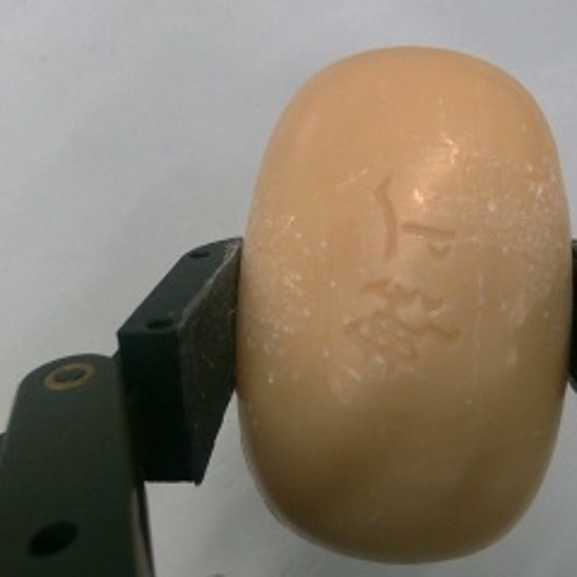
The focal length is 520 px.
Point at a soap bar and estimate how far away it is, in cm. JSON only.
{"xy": [405, 282], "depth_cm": 7.8}
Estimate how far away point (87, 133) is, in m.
0.17
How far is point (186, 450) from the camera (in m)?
0.08
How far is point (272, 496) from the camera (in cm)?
8.9
